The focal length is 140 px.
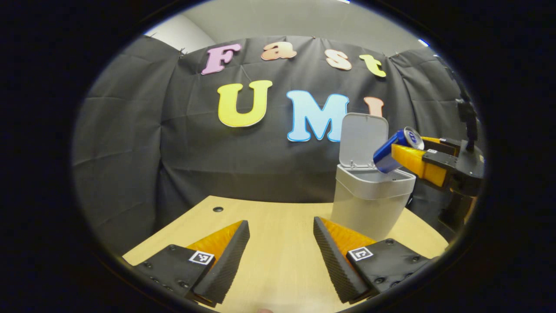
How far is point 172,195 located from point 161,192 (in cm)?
13.0

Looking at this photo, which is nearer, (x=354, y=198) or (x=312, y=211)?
(x=354, y=198)

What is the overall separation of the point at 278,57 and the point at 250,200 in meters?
1.091

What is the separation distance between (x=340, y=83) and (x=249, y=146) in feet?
2.403

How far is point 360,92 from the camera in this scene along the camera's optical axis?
0.675 metres

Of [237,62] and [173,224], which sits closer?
[173,224]

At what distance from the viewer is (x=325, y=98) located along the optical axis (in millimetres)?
704

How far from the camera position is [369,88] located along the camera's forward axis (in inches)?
25.98

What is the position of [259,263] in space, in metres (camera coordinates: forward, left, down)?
(0.329, 0.057, 0.369)

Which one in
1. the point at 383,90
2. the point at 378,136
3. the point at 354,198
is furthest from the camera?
the point at 383,90

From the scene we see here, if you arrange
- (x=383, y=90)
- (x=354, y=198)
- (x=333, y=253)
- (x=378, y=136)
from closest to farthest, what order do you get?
(x=333, y=253), (x=354, y=198), (x=378, y=136), (x=383, y=90)

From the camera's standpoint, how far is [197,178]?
838 millimetres

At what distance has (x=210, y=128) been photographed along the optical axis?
0.776 meters

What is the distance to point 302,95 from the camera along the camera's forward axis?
0.707 meters

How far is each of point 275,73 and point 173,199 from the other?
131.8cm

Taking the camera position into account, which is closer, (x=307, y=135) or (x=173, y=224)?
(x=173, y=224)

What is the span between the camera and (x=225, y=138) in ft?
2.555

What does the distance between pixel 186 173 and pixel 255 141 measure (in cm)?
58.0

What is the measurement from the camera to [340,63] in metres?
0.648

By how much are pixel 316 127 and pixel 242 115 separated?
435 mm

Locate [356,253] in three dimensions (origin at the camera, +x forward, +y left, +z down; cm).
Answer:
(6.0, -5.3, 6.9)

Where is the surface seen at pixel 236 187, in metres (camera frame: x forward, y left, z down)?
(0.824, 0.251, 0.183)

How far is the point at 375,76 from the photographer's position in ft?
2.078
